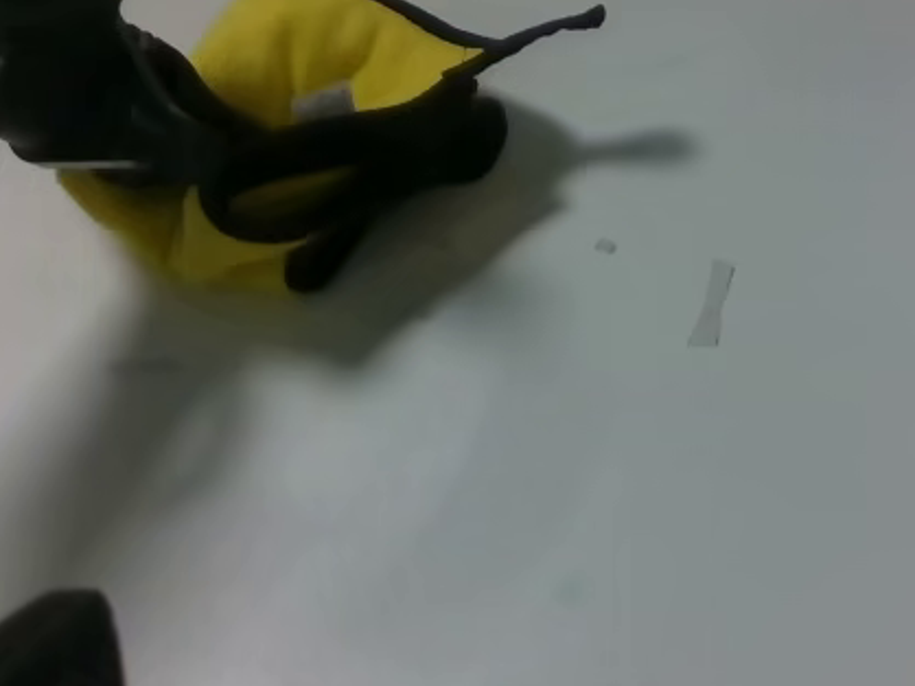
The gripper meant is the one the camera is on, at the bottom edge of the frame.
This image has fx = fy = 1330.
Query: What's the sideways correction so the jaws line up with the towel at (290, 73), in cm? Just the number. Use signs: + is right.
Result: -10.1
Query: how much further does the gripper need to advance to be level with the towel at (290, 73)
[cm] Just the number.
Result: 39.4
